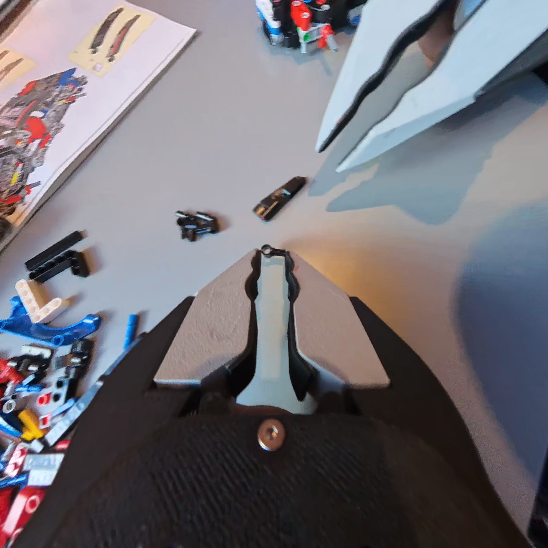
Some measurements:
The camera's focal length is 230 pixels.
Work out whether the spot at 70,69 or the small black pin seen at 271,252 is the more distant one.
The spot at 70,69
What's the camera depth reading for the spot at 17,157?
~20.7 cm
For my depth test, please say which of the spot at 71,139 and the spot at 10,10 is the farther object.
The spot at 10,10
Which of these two is further from the camera: the spot at 362,215, the spot at 41,1?
The spot at 41,1
Distance, the spot at 70,69 to the small black pin seen at 271,252?
~28.8 cm
how far between the spot at 17,157 and the spot at 71,139
~5.2 cm
